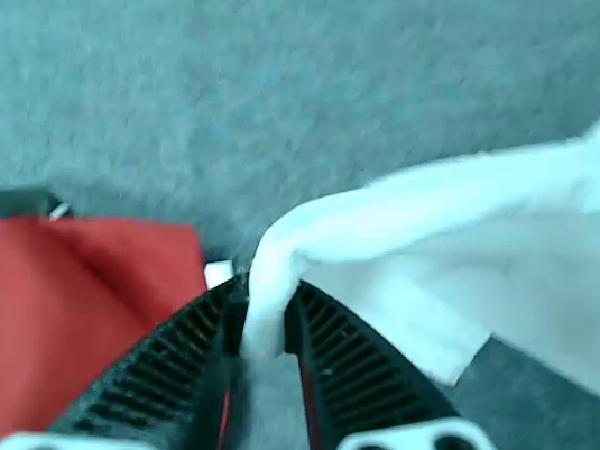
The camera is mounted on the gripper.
What's the distance from my viewpoint to point x=266, y=185? -> Approx. 34.8 cm.
Is point x=134, y=229 further back in the scene than the red shirt at x=42, y=313? -> Yes.
Distance of point x=80, y=439 from the lens? -> Approx. 7.6 cm.
How far is point x=195, y=272 from where the picture was taken? -> Approx. 30.3 cm.
distance from camera to point x=372, y=75? -> Approx. 35.3 cm.
Determine whether point x=148, y=282 is positioned farther from the camera than point x=553, y=75. -> No.
Based on this photo, what's the distance between the red shirt at x=42, y=313 and point x=372, y=75? -> Approx. 25.3 cm.
